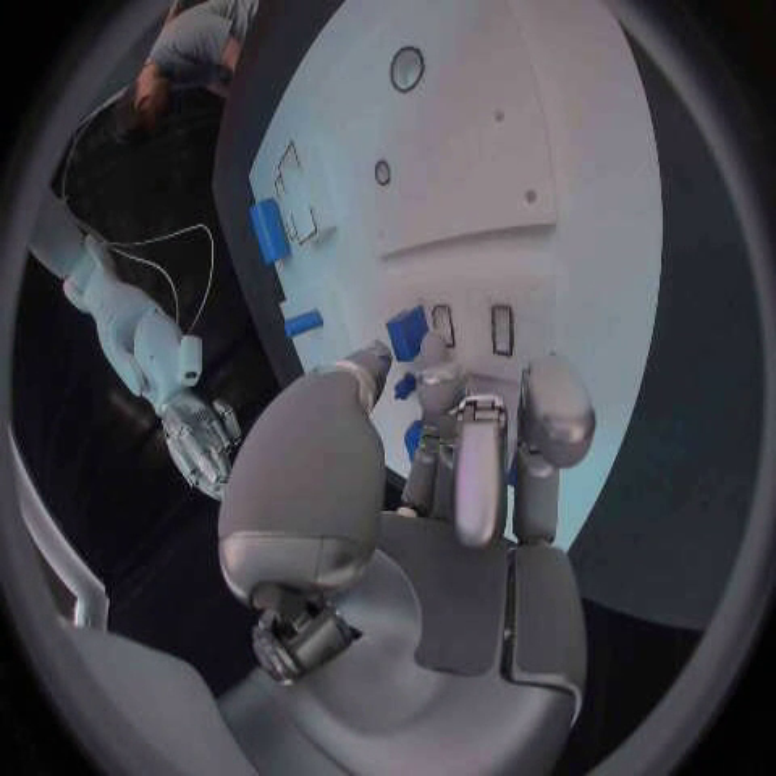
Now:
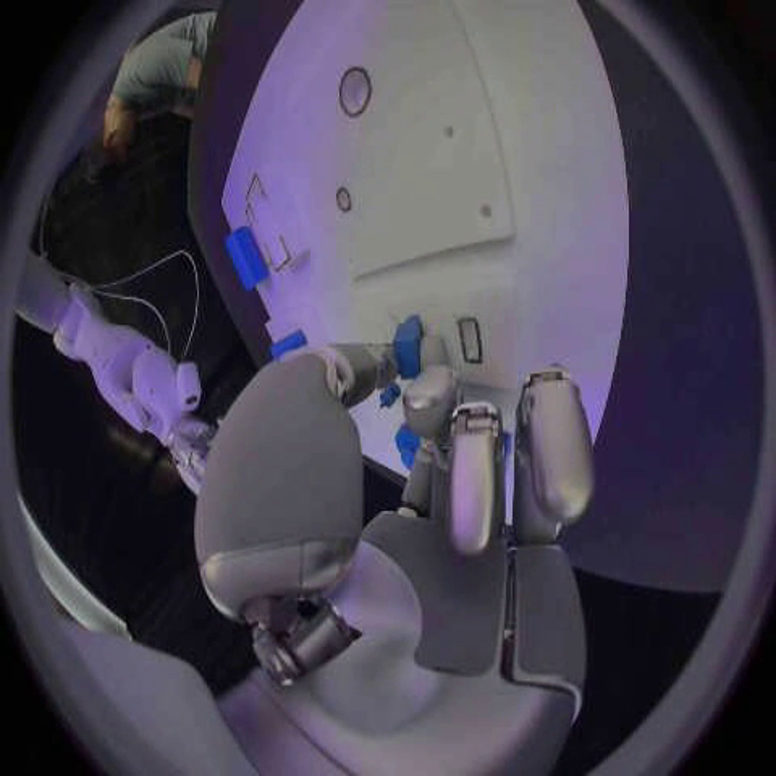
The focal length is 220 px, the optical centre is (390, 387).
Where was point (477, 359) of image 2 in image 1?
[507, 351]
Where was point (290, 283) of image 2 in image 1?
[311, 260]
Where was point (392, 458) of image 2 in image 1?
[398, 460]
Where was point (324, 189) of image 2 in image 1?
[362, 162]
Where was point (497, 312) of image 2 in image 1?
[532, 302]
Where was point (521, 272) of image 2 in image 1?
[559, 264]
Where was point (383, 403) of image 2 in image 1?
[398, 395]
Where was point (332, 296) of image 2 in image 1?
[355, 275]
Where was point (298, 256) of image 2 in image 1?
[323, 231]
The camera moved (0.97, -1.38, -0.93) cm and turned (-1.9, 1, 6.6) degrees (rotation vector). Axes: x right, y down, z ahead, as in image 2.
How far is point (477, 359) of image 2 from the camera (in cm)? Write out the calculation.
Same point in image 1: (507, 351)
Lens distortion: too large to triangulate
Depth by eye ≈ 12.2 cm
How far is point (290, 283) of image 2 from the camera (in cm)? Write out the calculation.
Same point in image 1: (311, 260)
Lens distortion: too large to triangulate
Depth by eye ≈ 21.4 cm
